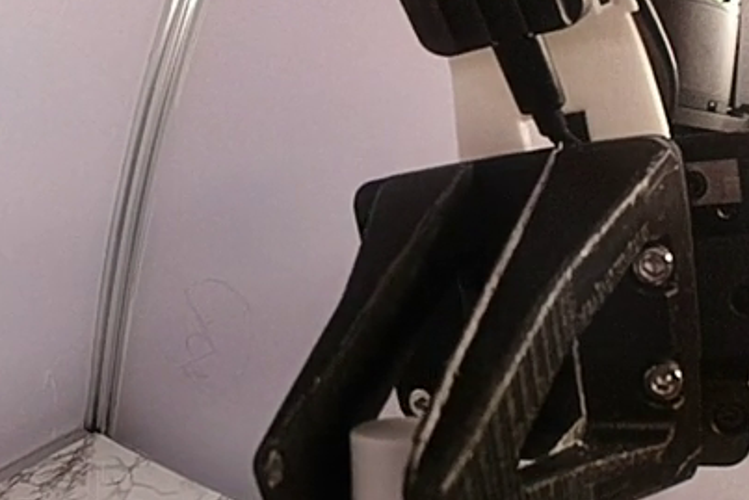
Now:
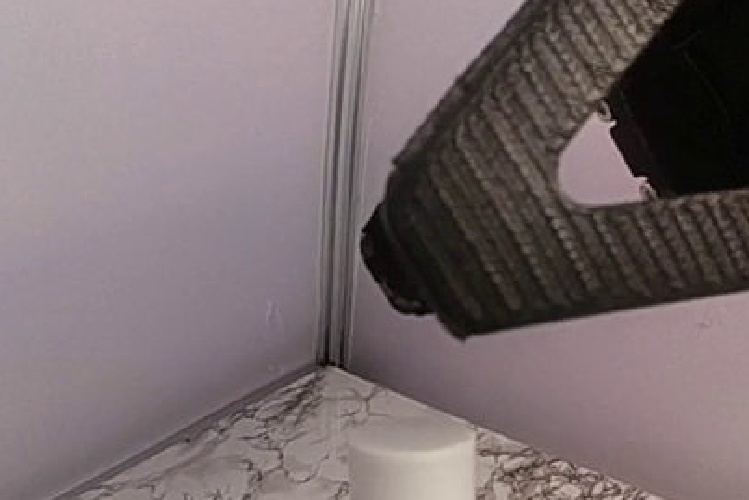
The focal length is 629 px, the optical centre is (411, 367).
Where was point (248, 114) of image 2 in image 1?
[45, 195]
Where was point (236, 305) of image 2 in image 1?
[17, 374]
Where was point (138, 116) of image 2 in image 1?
out of view
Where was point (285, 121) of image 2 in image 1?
[77, 203]
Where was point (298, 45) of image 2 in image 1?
[99, 131]
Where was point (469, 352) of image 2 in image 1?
[224, 430]
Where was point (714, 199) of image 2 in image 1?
moved
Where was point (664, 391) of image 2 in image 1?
hidden
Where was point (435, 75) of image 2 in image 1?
[218, 175]
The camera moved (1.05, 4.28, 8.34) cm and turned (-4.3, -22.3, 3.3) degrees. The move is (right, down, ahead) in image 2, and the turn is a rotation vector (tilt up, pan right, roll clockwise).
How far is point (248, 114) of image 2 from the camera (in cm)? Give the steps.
Match in image 1: (45, 195)
Lens distortion: too large to triangulate
Depth by eye: about 61.0 cm
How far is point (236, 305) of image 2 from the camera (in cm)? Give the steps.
Match in image 1: (17, 374)
Lens distortion: too large to triangulate
Depth by eye: about 69.1 cm
